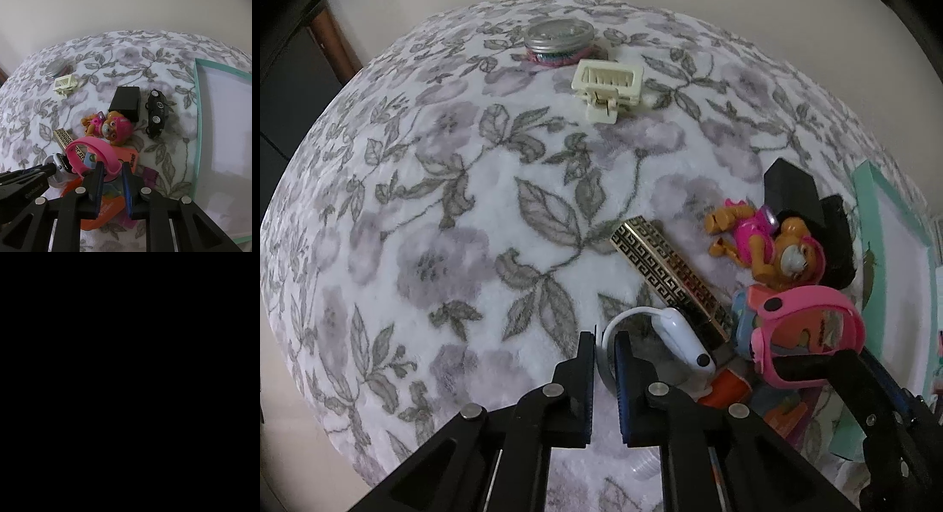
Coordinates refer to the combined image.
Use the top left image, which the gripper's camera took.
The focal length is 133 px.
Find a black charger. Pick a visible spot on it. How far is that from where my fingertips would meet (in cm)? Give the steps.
Where the fingertips would meet: at (112, 166), depth ≈ 12.9 cm
Black charger: at (127, 103), depth ≈ 18.2 cm
Forward = object depth − fingertip depth = 18.2 − 12.9 = 5.3 cm
Right of the fingertips ≈ 2.2 cm
Down from the fingertips ≈ -7.3 cm
Total distance = √(forward² + right² + down²) = √(5.3² + 2.2² + (-7.3)²) = 9.3 cm
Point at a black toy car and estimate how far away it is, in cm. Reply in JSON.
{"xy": [157, 113], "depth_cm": 16.1}
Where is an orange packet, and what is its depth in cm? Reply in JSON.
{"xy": [109, 207], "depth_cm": 13.2}
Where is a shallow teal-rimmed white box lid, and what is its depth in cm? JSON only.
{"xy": [200, 116], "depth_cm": 14.2}
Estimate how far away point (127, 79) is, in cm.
24.5
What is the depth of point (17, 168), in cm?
22.3
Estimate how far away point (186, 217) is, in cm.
4.9
